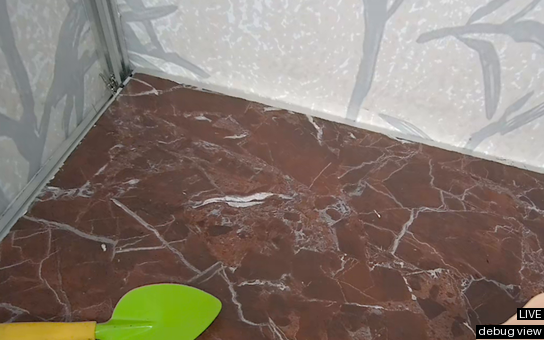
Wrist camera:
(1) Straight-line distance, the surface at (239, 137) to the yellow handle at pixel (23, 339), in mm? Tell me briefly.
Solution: Roughly 328 mm in a straight line.
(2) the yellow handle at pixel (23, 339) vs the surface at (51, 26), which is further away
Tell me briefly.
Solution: The surface at (51, 26) is the more distant one.
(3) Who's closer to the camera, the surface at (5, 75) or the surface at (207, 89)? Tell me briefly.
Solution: Looks like the surface at (5, 75).
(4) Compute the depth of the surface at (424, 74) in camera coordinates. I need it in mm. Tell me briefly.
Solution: The surface at (424, 74) sits about 538 mm away.
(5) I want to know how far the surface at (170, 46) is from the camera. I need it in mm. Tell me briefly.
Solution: Depth: 608 mm.
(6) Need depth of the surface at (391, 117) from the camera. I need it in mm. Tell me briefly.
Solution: About 593 mm.
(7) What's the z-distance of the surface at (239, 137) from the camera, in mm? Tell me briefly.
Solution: Approximately 528 mm.
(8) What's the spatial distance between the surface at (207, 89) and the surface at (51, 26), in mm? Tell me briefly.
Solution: About 206 mm, straight-line.
